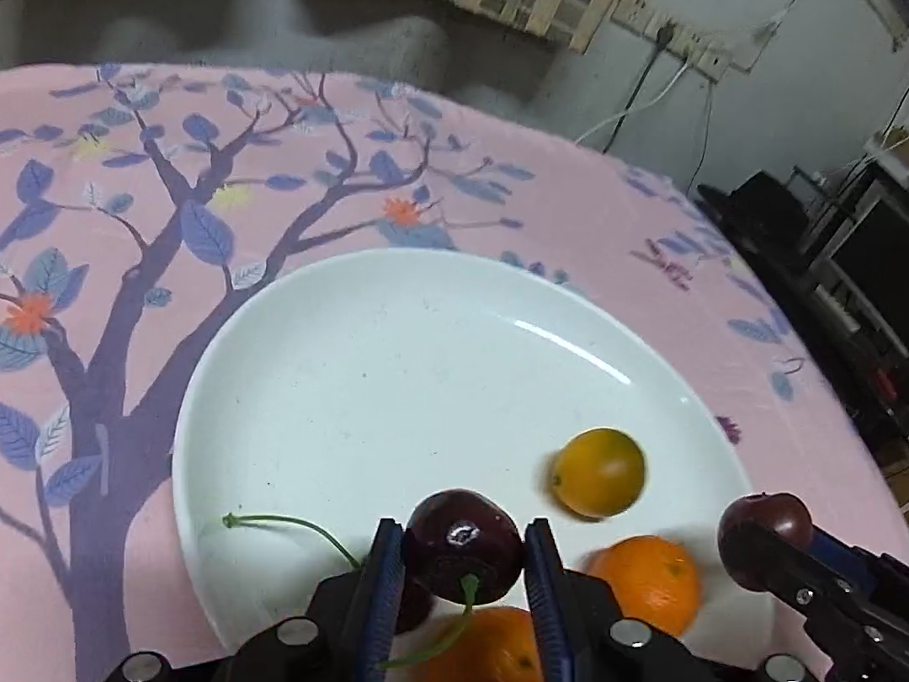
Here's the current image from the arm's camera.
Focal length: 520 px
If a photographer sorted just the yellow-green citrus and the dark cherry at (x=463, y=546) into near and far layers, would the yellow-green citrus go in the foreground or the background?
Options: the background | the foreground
the background

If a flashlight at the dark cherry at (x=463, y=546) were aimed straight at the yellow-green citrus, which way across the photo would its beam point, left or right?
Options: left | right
right

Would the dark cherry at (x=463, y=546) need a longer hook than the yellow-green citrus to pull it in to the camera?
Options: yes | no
no

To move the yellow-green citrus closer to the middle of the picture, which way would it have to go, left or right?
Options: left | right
left

